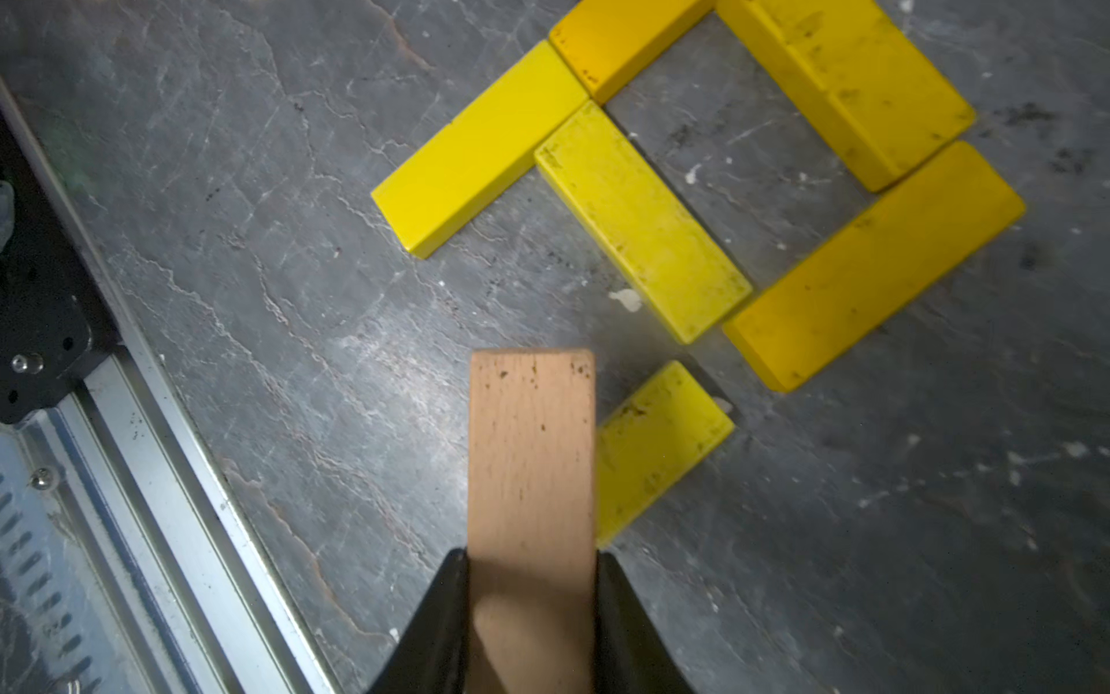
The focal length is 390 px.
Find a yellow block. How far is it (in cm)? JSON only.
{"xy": [476, 155], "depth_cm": 14.9}
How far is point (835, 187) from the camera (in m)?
0.14
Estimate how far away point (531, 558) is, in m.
0.08
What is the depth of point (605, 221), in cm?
14.2
